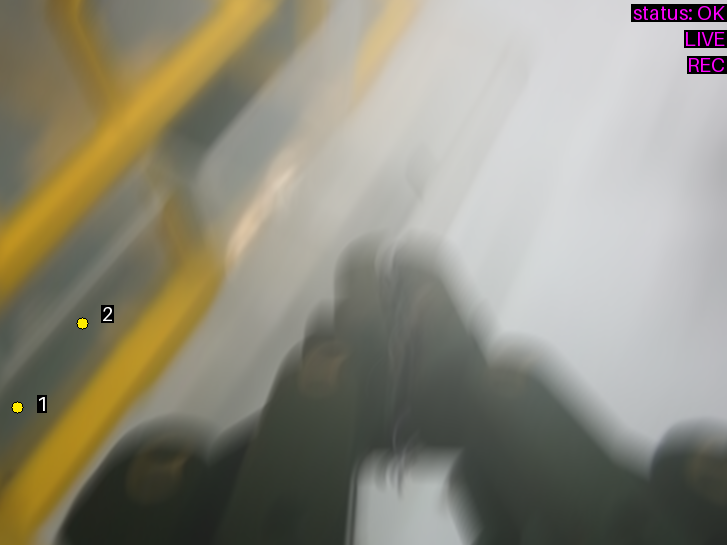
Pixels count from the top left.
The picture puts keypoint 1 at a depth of 16 centimeters.
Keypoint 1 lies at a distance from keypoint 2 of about 3 centimeters.
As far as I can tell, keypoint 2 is 18 centimeters from the camera.
